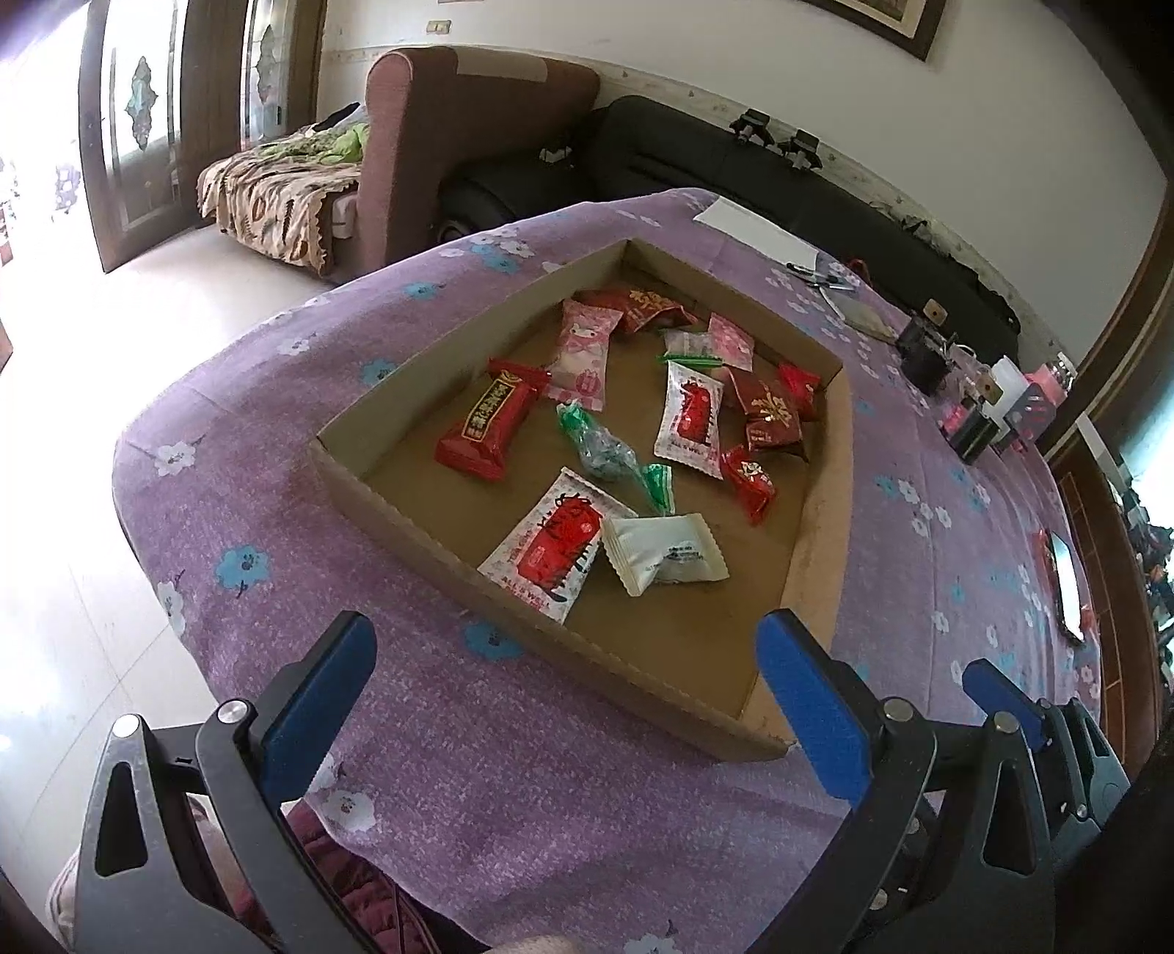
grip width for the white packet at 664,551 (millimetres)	29
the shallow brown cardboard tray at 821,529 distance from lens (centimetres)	20.5
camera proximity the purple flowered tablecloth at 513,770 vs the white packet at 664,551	purple flowered tablecloth
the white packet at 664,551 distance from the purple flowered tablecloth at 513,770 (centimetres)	9.9
